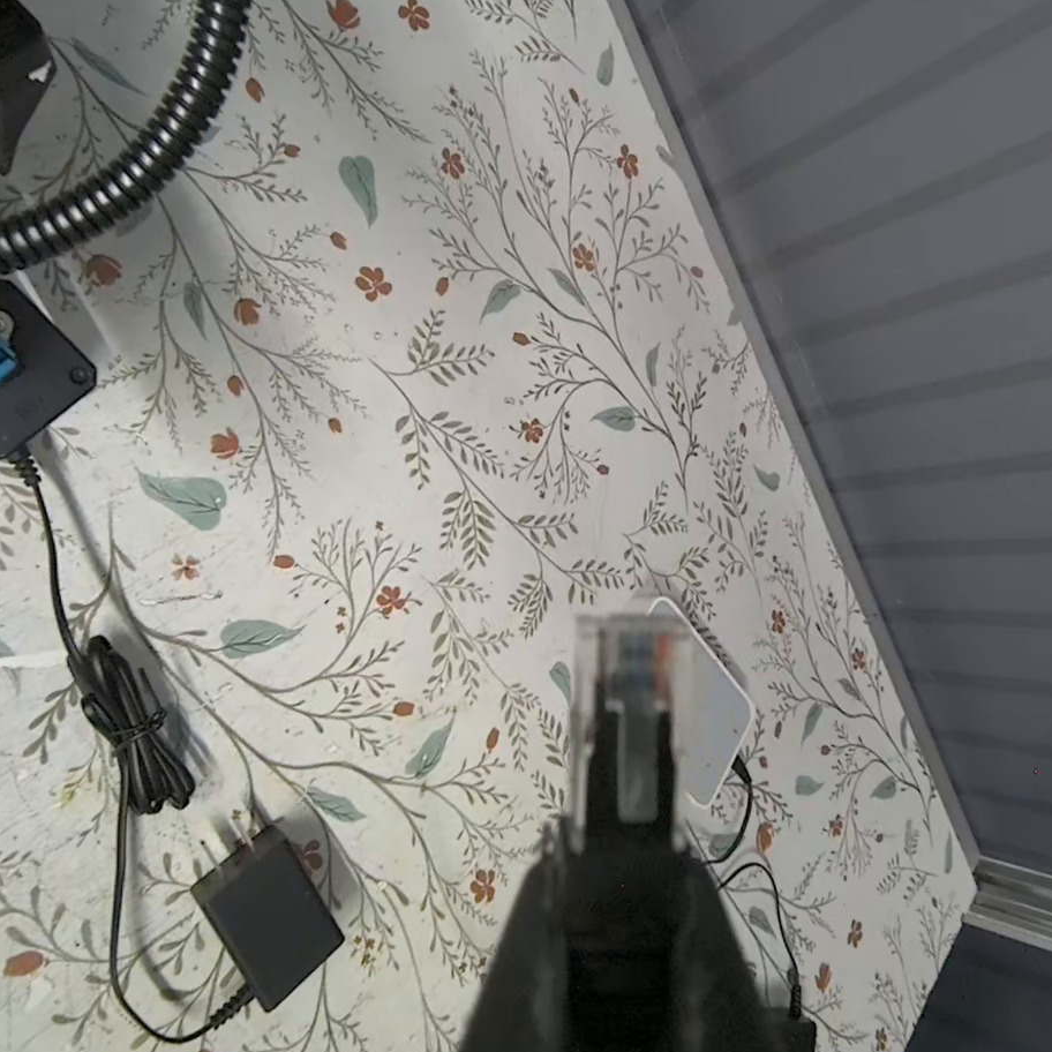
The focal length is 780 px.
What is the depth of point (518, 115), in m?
0.444
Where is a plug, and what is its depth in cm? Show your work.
Position in the image: (258, 899)
Edge pixels: (232, 852), (306, 977)
Apparent size = sqrt((306 - 232)**2 + (977 - 852)**2) = 145 px
Real size ~ 5.4 cm
Depth = focal length * real size / apparent size = 780 * 5.4 / 145 = 29.0 cm
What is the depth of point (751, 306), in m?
0.585
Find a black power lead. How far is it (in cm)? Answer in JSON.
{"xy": [119, 701], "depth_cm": 28.4}
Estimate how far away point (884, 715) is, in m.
0.593
